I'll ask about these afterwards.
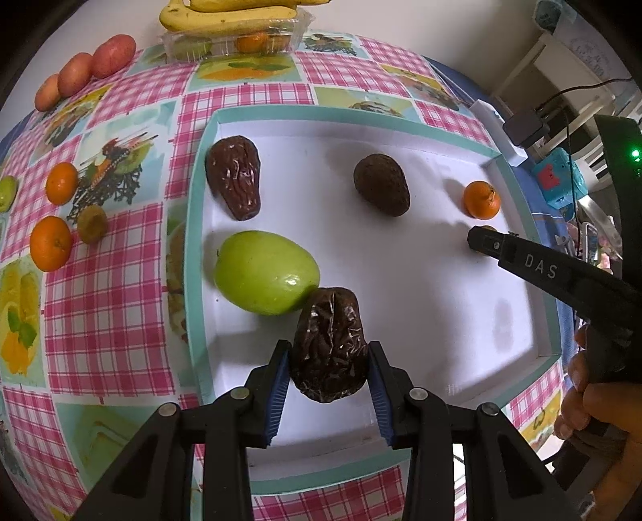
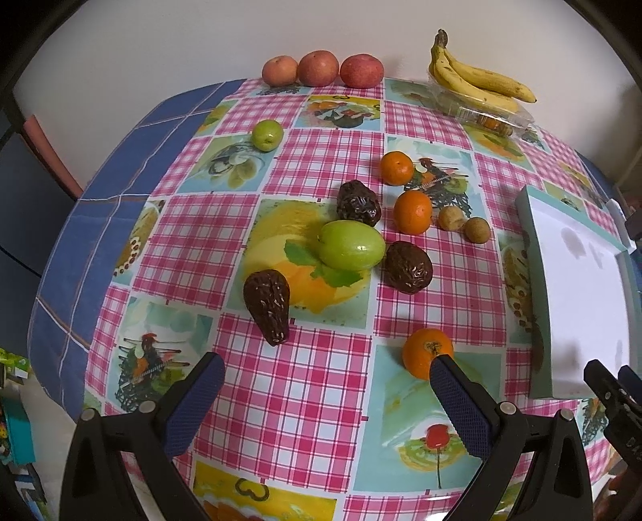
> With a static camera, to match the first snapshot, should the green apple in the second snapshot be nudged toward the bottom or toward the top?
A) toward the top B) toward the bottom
B
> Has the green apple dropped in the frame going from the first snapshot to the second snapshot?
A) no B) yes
A
